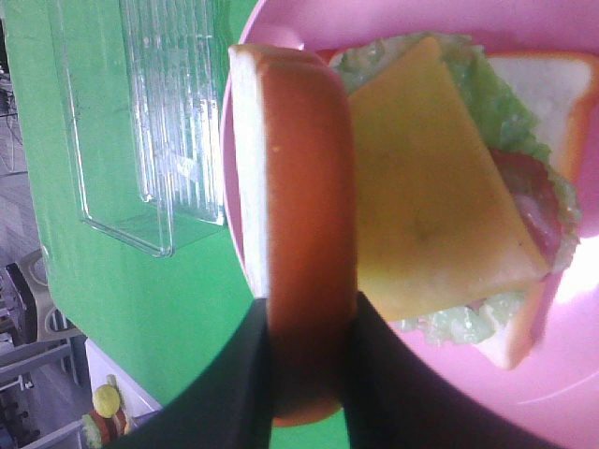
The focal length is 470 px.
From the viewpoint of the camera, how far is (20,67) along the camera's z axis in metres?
0.545

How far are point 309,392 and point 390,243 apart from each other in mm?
86

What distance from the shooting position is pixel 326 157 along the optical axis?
89 mm

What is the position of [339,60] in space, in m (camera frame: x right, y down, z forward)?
(0.016, -0.060, 0.190)

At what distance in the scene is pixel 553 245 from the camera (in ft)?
0.463

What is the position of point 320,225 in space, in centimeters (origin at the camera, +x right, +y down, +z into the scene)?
(0.4, 0.3, 9.0)

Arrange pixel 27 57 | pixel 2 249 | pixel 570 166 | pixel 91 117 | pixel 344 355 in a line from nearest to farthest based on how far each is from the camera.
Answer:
pixel 344 355
pixel 570 166
pixel 91 117
pixel 27 57
pixel 2 249

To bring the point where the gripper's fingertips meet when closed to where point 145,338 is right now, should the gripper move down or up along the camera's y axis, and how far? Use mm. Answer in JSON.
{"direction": "down", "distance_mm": 93}

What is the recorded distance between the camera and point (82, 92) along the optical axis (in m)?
0.362

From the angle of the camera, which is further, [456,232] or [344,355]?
[456,232]

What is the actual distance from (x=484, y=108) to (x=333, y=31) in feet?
0.289

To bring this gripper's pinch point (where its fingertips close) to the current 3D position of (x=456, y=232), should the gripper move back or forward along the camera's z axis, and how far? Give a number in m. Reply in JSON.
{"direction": "forward", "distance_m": 0.034}

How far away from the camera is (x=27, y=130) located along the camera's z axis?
572 millimetres

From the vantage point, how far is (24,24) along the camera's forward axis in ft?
1.663

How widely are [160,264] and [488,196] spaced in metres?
0.309

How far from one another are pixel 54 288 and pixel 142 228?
38.7 cm

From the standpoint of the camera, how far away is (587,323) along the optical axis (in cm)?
16.2

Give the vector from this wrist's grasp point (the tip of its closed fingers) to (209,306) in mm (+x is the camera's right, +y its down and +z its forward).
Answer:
(-68, 43, 232)

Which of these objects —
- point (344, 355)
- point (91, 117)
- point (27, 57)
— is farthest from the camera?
point (27, 57)

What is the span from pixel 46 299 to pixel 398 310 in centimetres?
196.4

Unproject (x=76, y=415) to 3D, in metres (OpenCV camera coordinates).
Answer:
(-1.532, 1.429, 3.248)

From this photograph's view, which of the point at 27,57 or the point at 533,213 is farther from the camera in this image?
the point at 27,57

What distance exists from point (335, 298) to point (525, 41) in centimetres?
11.8

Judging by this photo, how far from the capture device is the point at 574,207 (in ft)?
0.454

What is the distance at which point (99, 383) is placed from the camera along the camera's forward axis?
1277mm

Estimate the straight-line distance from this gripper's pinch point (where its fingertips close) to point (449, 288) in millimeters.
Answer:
69
